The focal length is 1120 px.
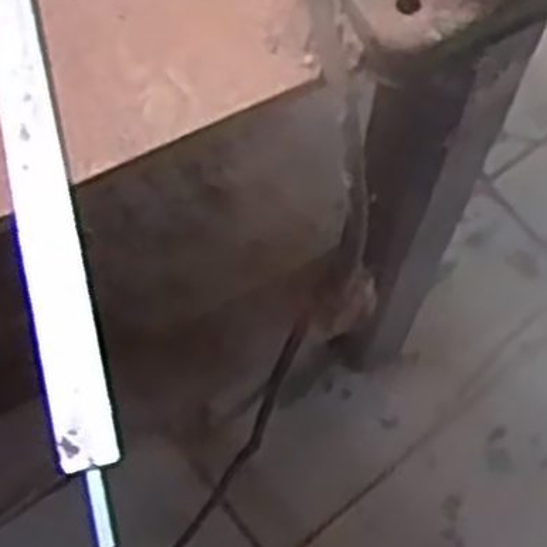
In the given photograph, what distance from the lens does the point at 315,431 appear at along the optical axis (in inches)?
41.31

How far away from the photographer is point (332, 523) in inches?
40.20

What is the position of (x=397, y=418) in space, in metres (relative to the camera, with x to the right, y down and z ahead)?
(0.116, 0.136, 1.071)

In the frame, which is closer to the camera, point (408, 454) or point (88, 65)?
point (88, 65)

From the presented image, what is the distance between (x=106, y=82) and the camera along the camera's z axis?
367 mm

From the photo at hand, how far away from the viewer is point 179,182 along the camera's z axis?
108.1 cm

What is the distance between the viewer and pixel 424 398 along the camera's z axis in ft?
3.55

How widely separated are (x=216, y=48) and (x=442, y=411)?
76.0 centimetres

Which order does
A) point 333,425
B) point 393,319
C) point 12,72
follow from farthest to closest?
point 333,425, point 393,319, point 12,72

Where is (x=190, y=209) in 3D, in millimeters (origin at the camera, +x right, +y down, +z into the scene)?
(-83, -64, 1111)

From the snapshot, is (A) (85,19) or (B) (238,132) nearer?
(A) (85,19)

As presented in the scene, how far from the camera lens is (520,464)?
1.06 m

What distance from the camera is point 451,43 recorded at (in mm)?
352

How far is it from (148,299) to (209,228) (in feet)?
0.31

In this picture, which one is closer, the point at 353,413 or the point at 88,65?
the point at 88,65

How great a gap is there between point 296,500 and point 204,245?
0.28 metres

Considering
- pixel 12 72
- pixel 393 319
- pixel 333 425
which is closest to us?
pixel 12 72

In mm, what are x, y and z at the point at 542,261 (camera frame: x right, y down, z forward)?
(263, -12, 1124)

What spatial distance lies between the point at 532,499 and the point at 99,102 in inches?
30.89

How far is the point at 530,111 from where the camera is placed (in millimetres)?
1160

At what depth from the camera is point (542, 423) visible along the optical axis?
107.9 cm

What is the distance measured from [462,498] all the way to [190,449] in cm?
25.3

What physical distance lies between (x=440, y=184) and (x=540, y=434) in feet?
1.46
